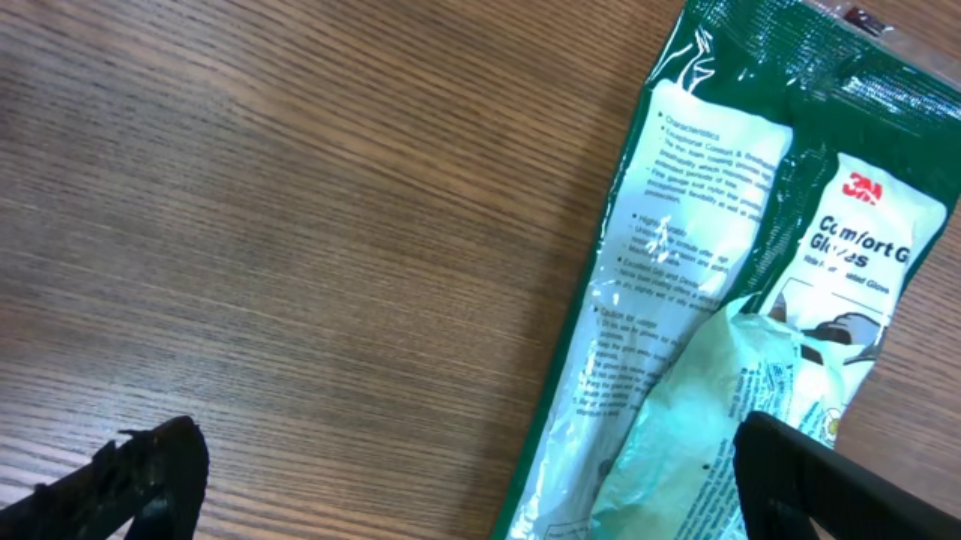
- What forward distance along the approach axis separates the fingertips from the green package? Answer in inches. Digits only.
= 3.1
- For alignment with the green package, what lateral step should the arm take? Answer in inches.
= 3.4 right
